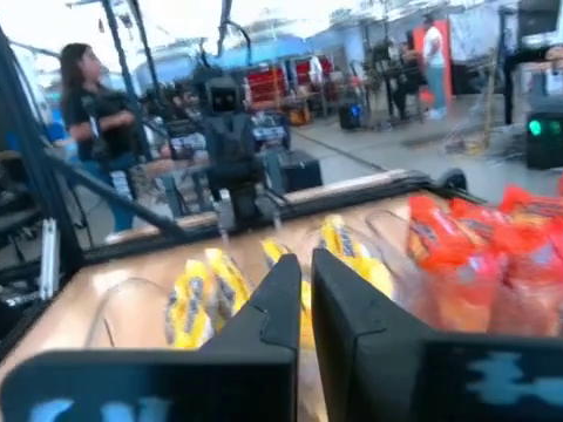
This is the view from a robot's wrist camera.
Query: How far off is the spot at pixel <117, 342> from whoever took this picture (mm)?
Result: Roughly 458 millimeters
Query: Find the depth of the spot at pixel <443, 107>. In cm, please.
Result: Roughly 445.0 centimeters
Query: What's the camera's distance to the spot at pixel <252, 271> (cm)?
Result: Roughly 58.0 centimeters
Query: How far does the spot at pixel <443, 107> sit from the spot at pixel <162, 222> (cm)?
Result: Roughly 442.1 centimeters
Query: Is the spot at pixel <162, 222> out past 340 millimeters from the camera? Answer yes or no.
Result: Yes
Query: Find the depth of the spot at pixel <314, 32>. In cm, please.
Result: Roughly 444.3 centimeters
